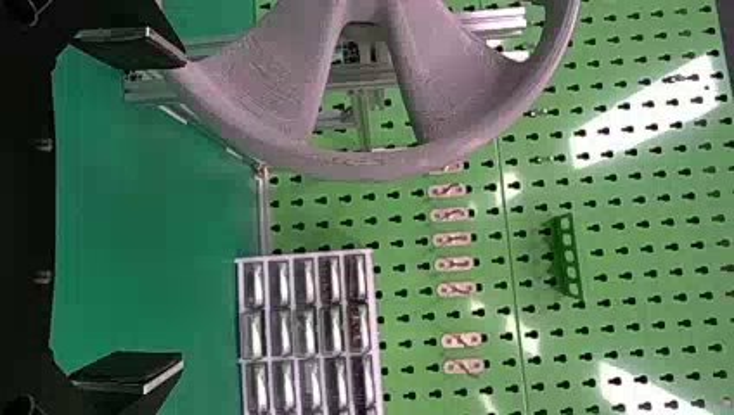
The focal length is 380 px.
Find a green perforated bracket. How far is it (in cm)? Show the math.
Location: (566, 270)
Edges: (558, 216), (569, 296)
Apparent span = √((569 − 558)² + (296 − 216)²) = 81 px
Actual span ≈ 15.6 cm
Distance = focal length × actual span / apparent span = 380 × 15.6 / 81 = 73.2 cm
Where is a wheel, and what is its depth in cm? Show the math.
Location: (251, 89)
Edges: (177, 90), (540, 90)
Apparent span = 540 − 177 = 363 px
Actual span ≈ 21.9 cm
Distance = focal length × actual span / apparent span = 380 × 21.9 / 363 = 22.9 cm
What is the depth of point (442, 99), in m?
0.247
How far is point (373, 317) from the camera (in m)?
0.596
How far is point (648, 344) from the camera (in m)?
0.722
